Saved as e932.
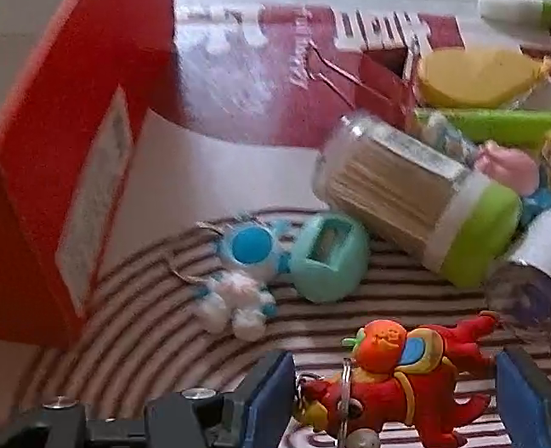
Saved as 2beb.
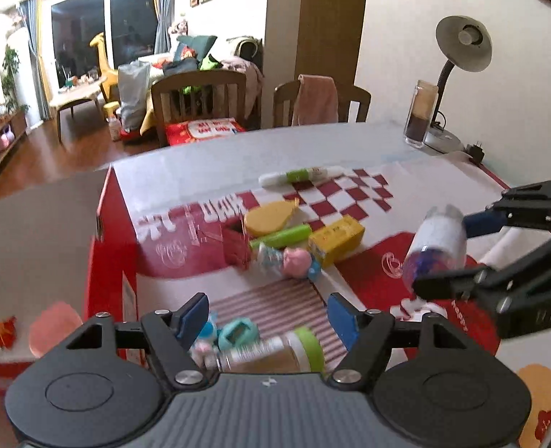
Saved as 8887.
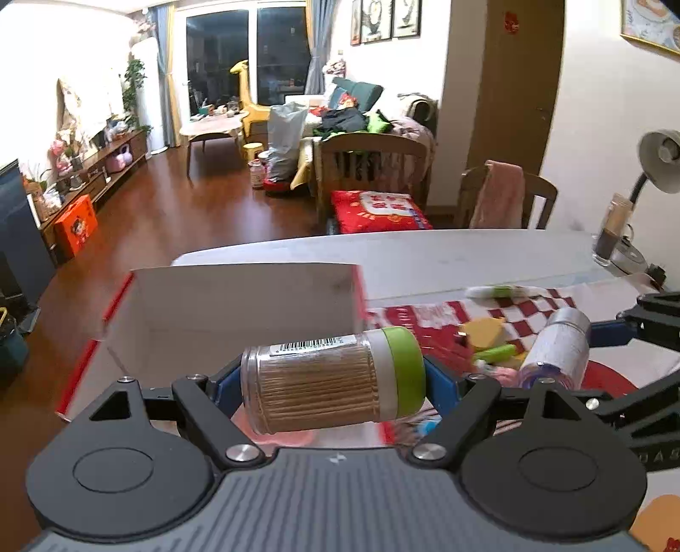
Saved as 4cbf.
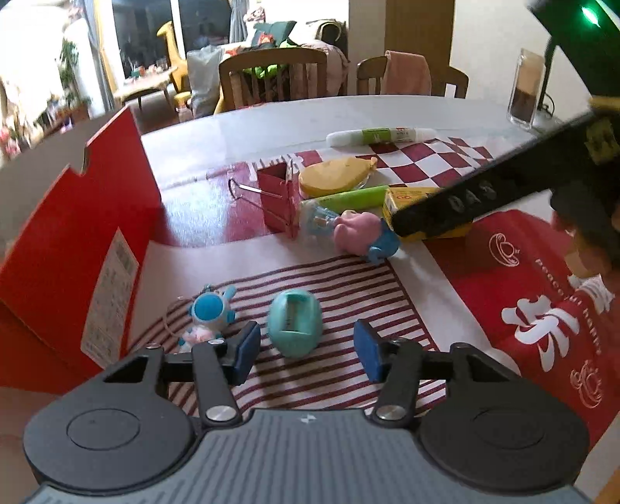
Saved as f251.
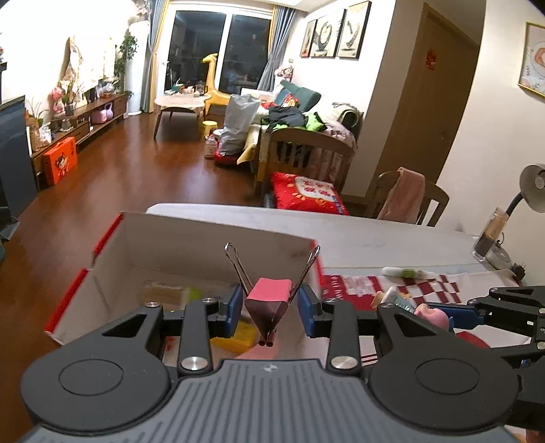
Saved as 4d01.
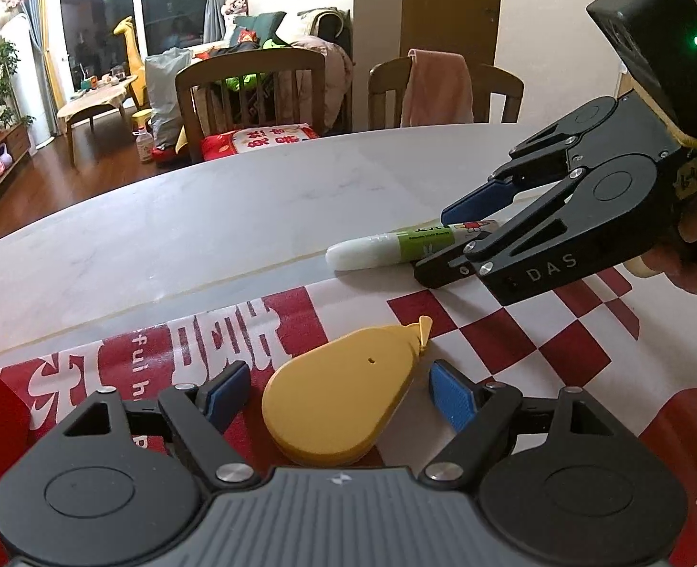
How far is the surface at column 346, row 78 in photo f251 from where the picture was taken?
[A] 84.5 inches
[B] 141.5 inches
A

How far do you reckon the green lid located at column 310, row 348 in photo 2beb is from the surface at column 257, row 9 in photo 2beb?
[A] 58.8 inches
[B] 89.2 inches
B

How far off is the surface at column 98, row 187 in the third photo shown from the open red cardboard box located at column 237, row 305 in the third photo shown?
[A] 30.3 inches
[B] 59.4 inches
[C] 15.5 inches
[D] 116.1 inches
D

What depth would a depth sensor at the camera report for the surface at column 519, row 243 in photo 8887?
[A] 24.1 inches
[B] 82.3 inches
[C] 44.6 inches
A

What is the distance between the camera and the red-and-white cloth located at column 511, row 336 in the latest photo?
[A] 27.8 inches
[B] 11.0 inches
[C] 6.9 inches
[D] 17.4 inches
C

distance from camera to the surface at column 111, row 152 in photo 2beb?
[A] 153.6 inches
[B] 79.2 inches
B

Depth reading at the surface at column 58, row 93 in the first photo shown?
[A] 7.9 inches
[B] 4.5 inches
A

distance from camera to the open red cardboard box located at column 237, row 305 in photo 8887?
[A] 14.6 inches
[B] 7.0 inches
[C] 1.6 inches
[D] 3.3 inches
A

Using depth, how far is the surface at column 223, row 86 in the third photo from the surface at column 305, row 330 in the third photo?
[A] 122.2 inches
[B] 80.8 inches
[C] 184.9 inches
C

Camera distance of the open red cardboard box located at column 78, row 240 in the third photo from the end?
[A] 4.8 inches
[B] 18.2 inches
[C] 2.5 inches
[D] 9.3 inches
A

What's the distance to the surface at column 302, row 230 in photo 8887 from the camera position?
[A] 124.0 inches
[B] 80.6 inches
B

